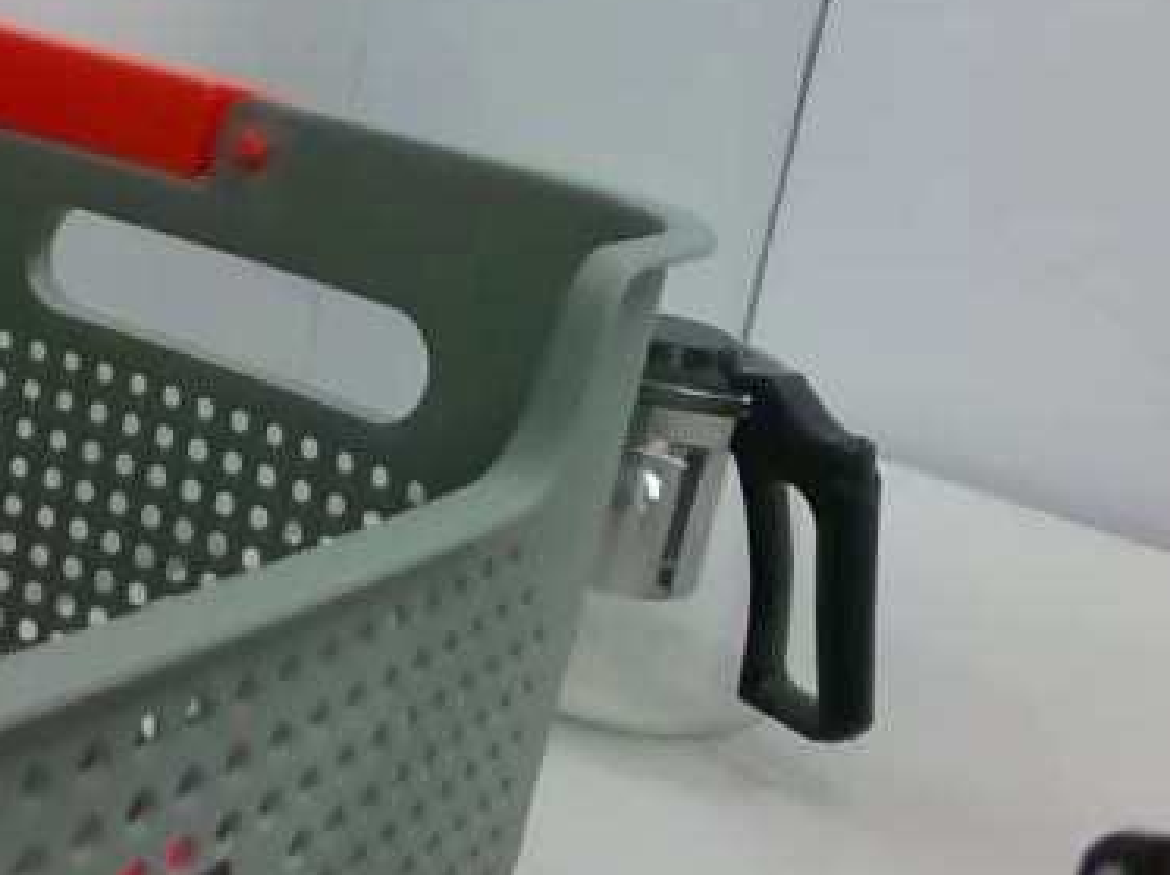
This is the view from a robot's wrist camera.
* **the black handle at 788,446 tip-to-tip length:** 10.9 cm.
